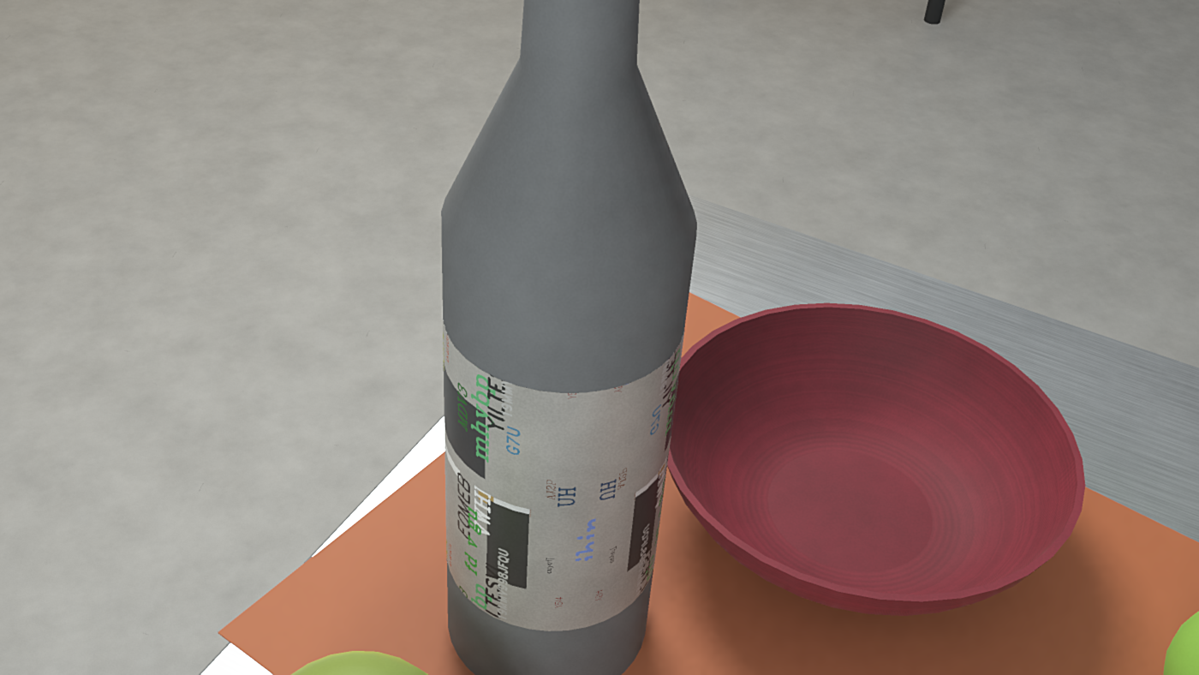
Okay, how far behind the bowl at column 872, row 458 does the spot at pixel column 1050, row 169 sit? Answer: Around 138.1 centimetres
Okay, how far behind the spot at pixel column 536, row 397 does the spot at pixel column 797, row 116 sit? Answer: Around 164.9 centimetres
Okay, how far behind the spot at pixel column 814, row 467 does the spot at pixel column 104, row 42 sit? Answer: Around 150.6 centimetres
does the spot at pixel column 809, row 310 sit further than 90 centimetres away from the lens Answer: No
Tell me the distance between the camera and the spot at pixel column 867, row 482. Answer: Around 58.6 centimetres
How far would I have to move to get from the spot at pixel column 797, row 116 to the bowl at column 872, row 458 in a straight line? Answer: Around 151.5 centimetres
